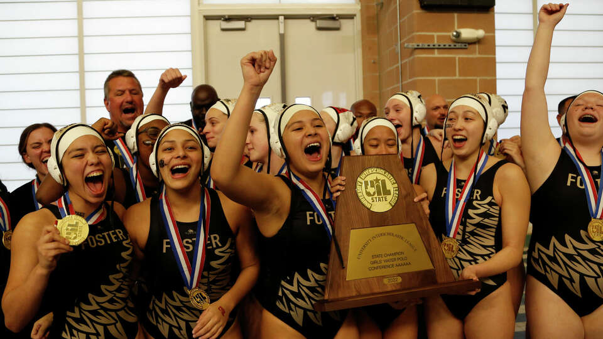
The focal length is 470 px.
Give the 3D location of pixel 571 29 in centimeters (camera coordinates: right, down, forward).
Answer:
(424, -220, 741)

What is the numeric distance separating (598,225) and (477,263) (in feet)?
2.22

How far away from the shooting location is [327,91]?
284 inches

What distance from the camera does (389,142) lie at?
2.99 meters

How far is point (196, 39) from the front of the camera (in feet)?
22.7

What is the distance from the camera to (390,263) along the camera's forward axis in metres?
2.24

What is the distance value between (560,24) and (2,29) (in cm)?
835

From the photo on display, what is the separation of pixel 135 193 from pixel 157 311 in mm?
895

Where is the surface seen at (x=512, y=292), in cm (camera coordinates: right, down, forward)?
(124, 73, 279)

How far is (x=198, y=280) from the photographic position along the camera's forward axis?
2.35 metres

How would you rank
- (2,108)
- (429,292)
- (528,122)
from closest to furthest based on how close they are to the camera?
(429,292)
(528,122)
(2,108)

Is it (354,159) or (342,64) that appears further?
(342,64)

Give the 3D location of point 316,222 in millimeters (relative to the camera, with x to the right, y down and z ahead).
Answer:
(76, 262, 2330)

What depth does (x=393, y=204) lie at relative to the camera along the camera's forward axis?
7.69 ft

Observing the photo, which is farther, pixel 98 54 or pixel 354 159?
pixel 98 54

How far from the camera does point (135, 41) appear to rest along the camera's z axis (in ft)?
22.8

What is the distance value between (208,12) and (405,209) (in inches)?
218

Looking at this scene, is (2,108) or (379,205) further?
(2,108)

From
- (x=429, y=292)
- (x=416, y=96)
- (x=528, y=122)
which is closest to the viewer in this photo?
(x=429, y=292)

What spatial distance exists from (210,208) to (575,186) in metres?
1.98

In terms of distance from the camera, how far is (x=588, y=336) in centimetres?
253

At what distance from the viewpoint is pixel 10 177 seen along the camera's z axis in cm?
688

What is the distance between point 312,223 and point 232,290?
0.56 m
